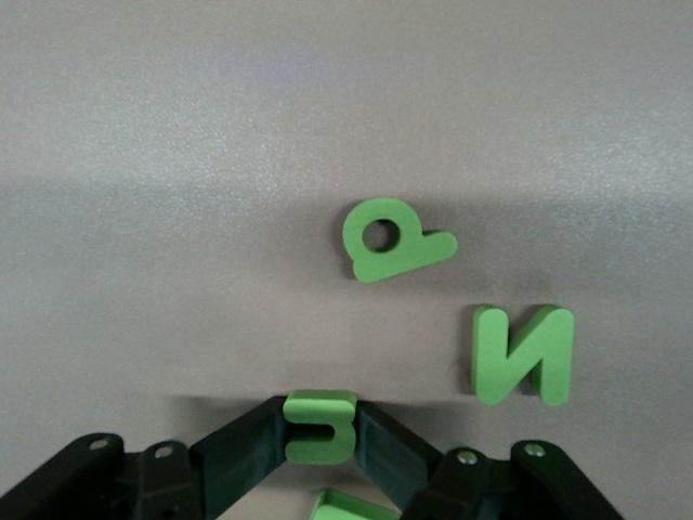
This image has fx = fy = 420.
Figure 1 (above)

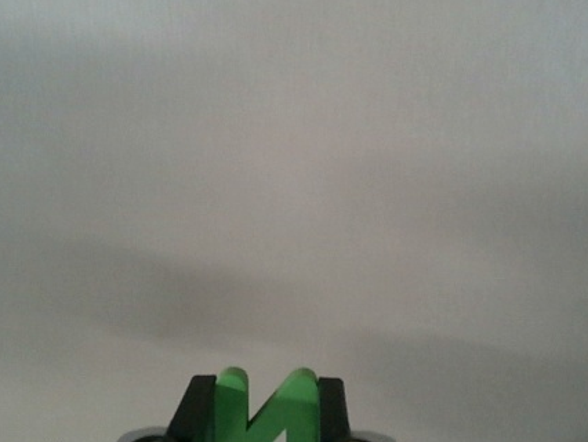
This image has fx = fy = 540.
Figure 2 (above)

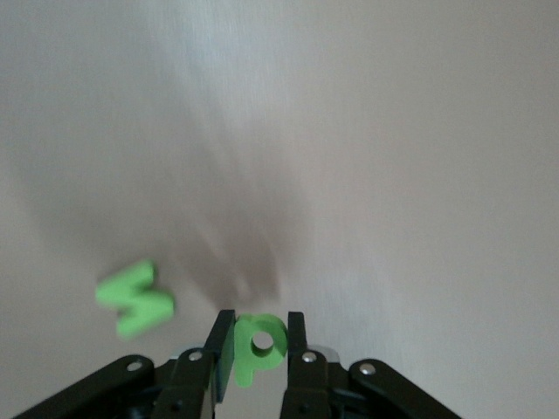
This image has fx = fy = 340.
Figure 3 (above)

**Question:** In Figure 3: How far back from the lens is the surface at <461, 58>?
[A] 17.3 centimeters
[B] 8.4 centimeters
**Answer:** A

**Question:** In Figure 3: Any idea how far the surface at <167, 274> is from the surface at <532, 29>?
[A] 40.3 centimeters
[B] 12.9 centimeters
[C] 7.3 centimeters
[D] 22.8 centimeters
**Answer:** D

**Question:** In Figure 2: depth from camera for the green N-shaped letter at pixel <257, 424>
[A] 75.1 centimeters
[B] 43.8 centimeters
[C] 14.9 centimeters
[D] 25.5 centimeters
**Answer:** C

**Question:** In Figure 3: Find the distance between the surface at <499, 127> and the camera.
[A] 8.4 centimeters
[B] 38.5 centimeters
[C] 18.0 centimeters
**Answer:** C

